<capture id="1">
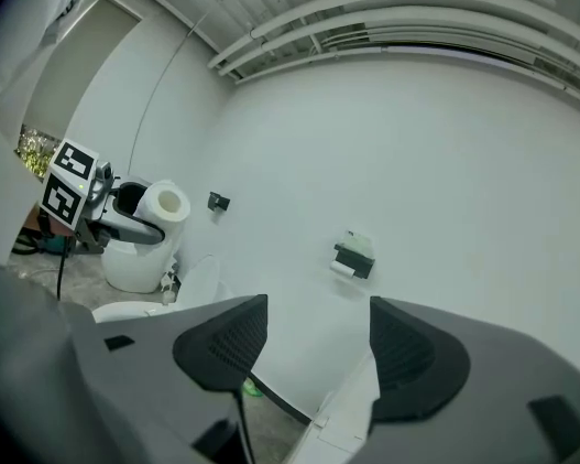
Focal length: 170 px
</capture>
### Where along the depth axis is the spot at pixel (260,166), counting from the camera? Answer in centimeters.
around 119.6 cm

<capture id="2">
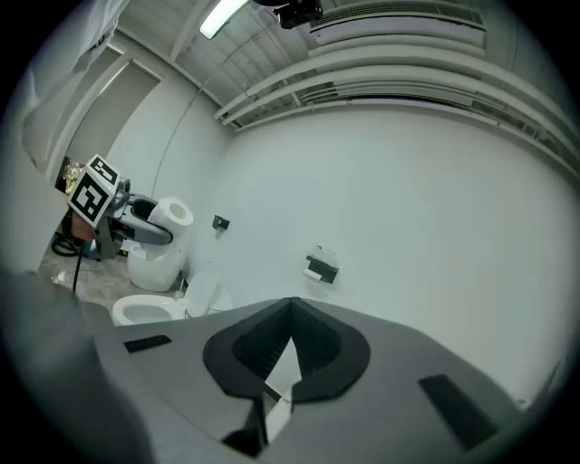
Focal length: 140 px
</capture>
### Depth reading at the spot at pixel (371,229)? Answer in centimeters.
around 68.5 cm

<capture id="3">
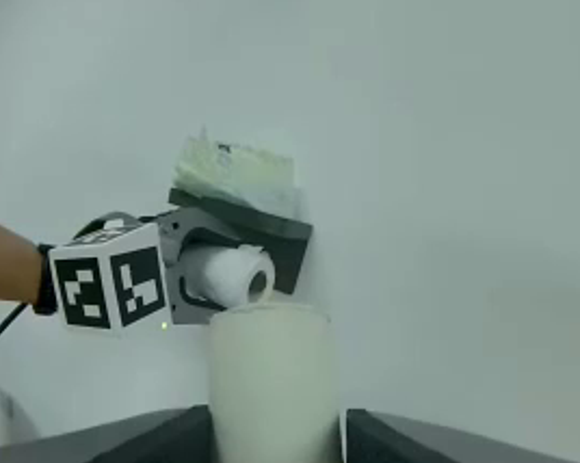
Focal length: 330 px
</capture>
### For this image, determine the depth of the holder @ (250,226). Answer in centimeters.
around 34.7 cm

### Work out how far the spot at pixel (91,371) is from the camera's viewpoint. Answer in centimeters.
around 55.9 cm

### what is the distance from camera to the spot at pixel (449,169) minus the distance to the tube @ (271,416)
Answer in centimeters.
around 25.5 cm

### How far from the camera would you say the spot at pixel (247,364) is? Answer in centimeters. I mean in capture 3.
around 10.0 cm

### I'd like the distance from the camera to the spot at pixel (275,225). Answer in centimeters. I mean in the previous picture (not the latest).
around 103.8 cm

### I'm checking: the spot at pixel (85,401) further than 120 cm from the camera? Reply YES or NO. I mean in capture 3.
NO

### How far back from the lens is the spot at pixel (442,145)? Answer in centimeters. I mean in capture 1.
around 51.7 cm

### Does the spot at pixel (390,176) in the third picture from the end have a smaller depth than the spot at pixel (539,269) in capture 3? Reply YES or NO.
NO

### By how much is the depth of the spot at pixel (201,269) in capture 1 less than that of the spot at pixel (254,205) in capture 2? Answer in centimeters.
37.5 cm

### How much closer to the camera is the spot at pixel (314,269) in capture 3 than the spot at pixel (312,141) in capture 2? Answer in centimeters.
71.2 cm

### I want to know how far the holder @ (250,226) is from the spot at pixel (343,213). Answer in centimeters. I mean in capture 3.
around 11.9 cm

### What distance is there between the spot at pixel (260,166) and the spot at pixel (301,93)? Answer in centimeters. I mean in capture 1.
around 74.0 cm

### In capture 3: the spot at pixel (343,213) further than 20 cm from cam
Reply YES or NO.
YES

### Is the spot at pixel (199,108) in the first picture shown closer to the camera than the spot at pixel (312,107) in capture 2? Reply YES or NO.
NO

